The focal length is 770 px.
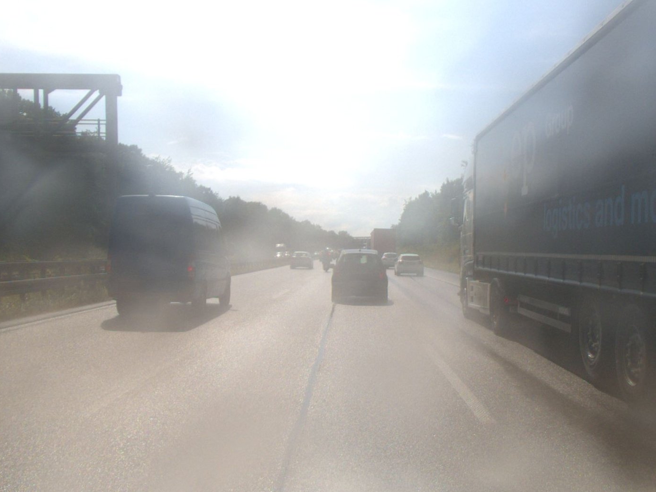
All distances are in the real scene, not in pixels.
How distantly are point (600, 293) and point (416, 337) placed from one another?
5.62 meters

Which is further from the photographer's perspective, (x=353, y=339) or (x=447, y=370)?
(x=353, y=339)

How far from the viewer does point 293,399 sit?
8179 millimetres

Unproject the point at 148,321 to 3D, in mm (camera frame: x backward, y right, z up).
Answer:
(-16899, -3903, -1566)

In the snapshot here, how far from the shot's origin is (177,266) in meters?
16.2

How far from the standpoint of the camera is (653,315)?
7126mm

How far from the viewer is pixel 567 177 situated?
983 centimetres

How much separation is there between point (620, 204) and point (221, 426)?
4522 mm

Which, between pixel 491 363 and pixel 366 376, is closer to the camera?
pixel 366 376

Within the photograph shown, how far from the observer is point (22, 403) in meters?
7.73

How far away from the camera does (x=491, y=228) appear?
15293mm

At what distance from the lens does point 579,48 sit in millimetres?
9369

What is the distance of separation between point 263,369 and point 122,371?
1800mm

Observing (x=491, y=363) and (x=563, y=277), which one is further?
(x=491, y=363)

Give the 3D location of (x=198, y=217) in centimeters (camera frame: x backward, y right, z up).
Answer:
(-1781, -297, 62)

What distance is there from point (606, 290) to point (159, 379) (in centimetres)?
535

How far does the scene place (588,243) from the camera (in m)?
8.94

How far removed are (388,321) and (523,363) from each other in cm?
650

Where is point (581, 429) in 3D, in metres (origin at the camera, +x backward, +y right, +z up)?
(-6.73, 2.26, -1.56)

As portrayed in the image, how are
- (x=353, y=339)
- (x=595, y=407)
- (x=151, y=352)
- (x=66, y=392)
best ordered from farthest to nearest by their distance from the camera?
(x=353, y=339) → (x=151, y=352) → (x=66, y=392) → (x=595, y=407)

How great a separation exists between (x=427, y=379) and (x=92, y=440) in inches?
176

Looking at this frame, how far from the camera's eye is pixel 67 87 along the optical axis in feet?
98.2

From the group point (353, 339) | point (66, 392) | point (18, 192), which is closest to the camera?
point (66, 392)
